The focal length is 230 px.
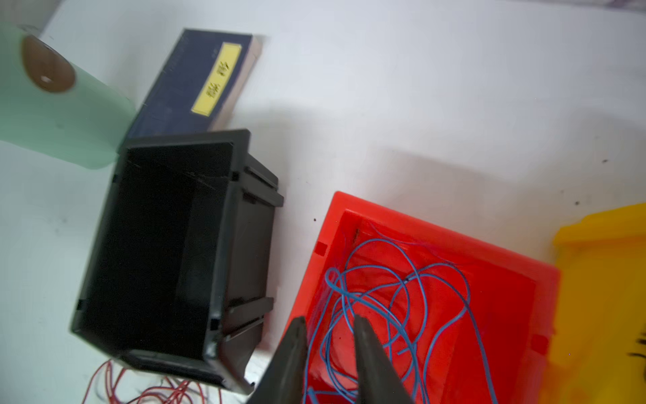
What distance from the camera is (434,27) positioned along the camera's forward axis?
0.789 ft

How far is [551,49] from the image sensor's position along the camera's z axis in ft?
0.69

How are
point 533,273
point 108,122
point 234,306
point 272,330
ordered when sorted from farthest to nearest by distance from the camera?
point 108,122, point 272,330, point 234,306, point 533,273

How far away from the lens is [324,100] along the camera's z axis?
0.818 feet

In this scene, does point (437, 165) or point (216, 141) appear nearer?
point (216, 141)

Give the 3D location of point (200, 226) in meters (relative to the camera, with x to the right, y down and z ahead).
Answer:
(-0.133, 0.026, 0.241)

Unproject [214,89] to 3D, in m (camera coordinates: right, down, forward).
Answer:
(-0.134, -0.125, 0.272)

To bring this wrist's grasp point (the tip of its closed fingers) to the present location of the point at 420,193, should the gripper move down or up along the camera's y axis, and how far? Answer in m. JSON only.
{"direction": "up", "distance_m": 0.057}

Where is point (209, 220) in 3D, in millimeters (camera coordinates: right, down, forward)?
(-123, 20, 240)

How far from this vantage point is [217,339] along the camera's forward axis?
0.442 feet

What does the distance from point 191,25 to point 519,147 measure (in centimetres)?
42.9

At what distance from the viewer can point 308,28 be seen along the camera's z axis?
0.28 metres

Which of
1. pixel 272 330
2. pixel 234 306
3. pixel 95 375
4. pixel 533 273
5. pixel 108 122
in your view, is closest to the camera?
pixel 533 273

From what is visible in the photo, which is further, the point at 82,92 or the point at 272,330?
the point at 82,92

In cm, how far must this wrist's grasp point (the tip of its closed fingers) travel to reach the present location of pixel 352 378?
11.8

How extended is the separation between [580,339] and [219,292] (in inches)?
7.45

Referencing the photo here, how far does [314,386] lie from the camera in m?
0.18

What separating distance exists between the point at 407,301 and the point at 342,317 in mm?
55

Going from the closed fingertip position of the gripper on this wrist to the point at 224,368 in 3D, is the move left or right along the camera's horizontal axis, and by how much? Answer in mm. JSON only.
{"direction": "left", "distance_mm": 64}

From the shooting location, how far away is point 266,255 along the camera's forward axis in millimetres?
210

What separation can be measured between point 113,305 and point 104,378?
0.13 m

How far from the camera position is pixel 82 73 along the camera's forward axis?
0.26 metres

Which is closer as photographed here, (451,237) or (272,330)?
(451,237)

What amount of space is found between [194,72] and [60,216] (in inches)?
9.85

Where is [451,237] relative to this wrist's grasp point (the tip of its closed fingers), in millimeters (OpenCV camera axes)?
(66, -33, 25)

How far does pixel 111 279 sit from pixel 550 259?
13.35 inches

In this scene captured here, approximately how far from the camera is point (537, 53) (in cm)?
21.1
